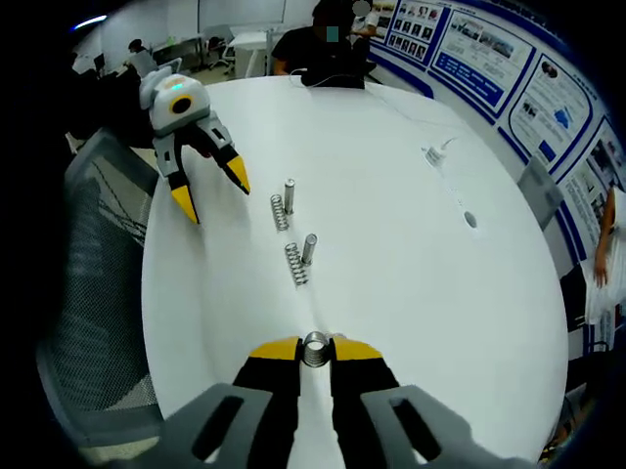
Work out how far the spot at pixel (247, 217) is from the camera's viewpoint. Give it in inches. 10.7 inches
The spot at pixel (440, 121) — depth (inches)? 22.8 inches
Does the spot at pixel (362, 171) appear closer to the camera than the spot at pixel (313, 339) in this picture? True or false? false
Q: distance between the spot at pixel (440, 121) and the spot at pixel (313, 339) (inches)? 33.0 inches
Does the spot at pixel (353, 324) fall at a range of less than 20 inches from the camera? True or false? true
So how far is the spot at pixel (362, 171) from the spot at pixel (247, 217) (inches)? 8.4 inches
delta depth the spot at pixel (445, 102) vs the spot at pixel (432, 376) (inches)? 56.3 inches
